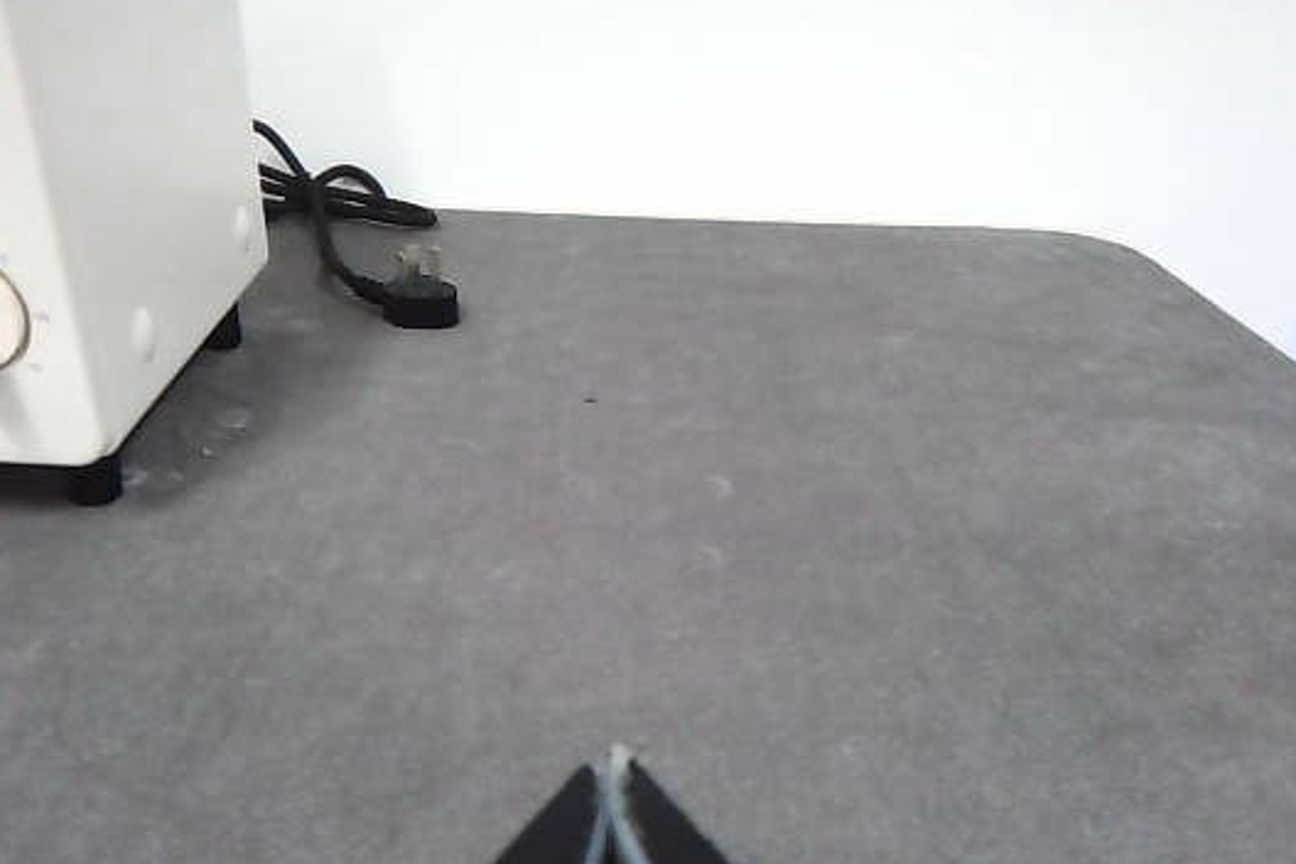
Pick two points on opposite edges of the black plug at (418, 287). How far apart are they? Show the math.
True size ~ 3.4 cm
Opposite edges: (386, 287), (455, 287)
Apparent size = 455 - 386 = 69 px
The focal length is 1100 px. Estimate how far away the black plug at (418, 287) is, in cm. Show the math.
Distance = focal length * true size / apparent size = 1100 * 3.4 / 69 = 54.2 cm
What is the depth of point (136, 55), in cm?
36.9
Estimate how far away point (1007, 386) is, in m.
0.54
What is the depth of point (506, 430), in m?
0.46
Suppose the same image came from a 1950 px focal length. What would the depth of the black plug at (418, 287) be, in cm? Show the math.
Distance = focal length * true size / apparent size = 1950 * 3.4 / 69 = 96.1 cm
